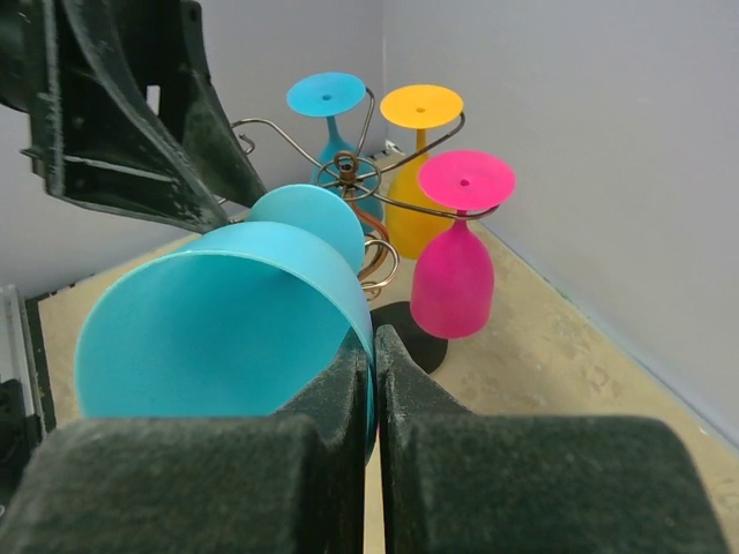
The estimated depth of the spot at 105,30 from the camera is 19.1 cm.
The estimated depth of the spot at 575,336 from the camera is 64.9 cm.
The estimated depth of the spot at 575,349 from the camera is 63.7 cm.
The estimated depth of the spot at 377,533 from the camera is 9.7 cm.
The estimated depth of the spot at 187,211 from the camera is 22.8 cm.
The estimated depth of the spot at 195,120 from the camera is 26.2 cm.
